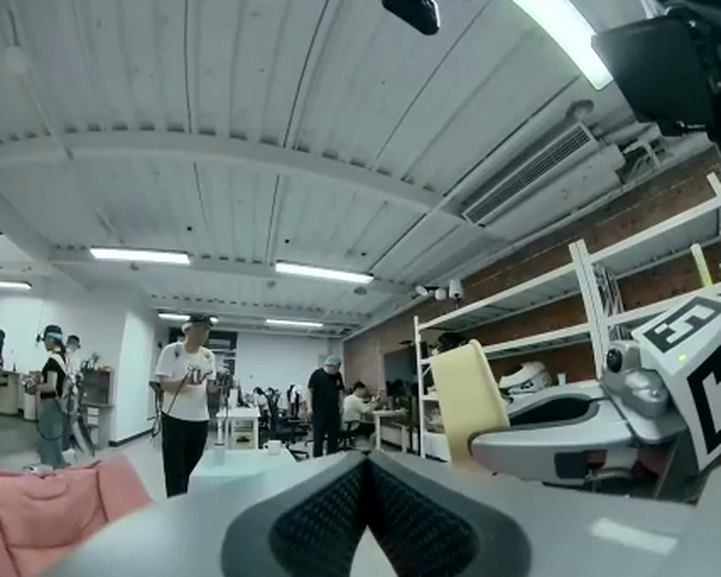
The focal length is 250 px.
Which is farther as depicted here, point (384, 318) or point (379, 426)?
point (384, 318)

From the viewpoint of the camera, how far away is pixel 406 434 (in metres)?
3.919

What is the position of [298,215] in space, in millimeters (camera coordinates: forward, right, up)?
(2802, -688, 825)

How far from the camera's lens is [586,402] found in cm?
13.5

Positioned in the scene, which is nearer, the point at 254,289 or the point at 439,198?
the point at 439,198

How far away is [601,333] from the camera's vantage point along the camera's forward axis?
49.01 inches

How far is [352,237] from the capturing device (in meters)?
3.233

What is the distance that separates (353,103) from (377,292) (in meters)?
3.495

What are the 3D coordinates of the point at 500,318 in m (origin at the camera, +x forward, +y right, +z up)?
(2.764, 1.648, -0.313)

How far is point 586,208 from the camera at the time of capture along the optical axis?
190.1 centimetres

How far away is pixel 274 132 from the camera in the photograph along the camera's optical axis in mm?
1844

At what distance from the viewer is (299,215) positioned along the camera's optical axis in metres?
2.802

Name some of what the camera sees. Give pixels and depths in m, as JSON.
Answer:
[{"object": "container", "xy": [466, 397], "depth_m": 0.178}]

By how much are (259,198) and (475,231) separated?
8.220 feet

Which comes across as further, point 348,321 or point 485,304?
point 348,321

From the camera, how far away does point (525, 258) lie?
2615 mm

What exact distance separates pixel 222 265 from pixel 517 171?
12.418 ft

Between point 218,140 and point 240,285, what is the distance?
311.0cm
